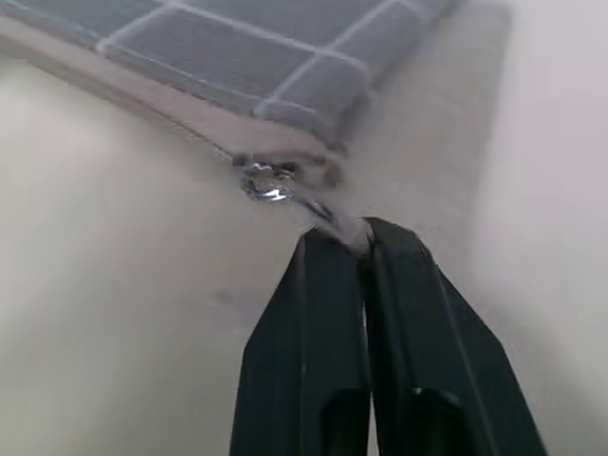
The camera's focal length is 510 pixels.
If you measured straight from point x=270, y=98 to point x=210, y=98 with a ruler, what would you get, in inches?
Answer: 0.4 inches.
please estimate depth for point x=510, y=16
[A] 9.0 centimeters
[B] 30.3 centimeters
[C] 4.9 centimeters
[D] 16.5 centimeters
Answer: [D] 16.5 centimeters
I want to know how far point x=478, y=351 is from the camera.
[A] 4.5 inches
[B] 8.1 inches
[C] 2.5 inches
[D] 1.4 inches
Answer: [C] 2.5 inches
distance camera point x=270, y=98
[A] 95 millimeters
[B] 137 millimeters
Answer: [A] 95 millimeters
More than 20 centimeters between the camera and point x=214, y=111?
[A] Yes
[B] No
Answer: [B] No
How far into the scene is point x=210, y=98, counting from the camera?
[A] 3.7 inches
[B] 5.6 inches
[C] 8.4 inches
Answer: [A] 3.7 inches
